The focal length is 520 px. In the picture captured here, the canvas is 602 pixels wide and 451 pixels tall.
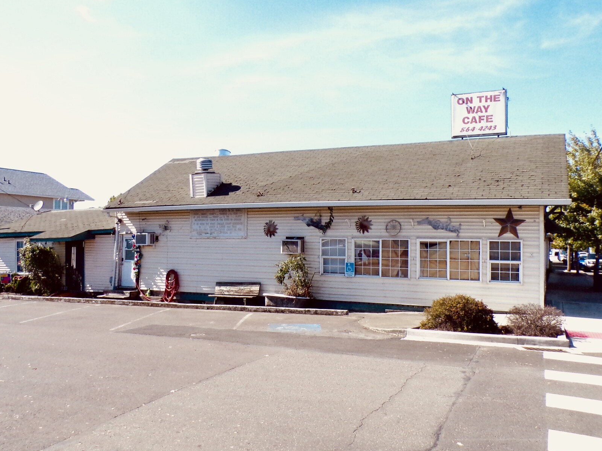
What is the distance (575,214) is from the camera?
2116 cm

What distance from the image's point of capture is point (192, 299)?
18.6 meters

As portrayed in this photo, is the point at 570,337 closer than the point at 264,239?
Yes

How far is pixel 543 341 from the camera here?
10297 mm

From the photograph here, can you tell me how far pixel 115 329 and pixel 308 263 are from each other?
20.1ft

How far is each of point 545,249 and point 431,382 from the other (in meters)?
10.2

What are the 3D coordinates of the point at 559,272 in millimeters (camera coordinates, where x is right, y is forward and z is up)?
(17503, 34786, -3181)

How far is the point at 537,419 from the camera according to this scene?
242 inches

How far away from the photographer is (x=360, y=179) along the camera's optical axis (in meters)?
16.9

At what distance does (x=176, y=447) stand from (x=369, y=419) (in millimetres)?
2240

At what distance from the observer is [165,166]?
904 inches

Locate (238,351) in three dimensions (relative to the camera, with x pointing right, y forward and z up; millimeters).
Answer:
(-1224, 10180, -2462)

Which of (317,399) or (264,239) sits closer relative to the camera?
(317,399)

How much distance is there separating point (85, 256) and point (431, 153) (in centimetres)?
1449

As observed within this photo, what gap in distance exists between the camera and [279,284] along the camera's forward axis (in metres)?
17.0

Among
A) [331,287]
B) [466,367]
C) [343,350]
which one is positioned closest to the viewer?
[466,367]

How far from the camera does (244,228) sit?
57.8 feet

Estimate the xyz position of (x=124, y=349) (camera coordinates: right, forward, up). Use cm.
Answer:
(-355, 1051, -250)

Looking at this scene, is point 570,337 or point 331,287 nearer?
point 570,337

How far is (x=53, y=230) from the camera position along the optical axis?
22.7 meters

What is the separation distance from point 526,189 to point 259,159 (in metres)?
11.0

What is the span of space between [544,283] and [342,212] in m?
6.07

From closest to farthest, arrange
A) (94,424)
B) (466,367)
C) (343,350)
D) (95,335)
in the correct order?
1. (94,424)
2. (466,367)
3. (343,350)
4. (95,335)
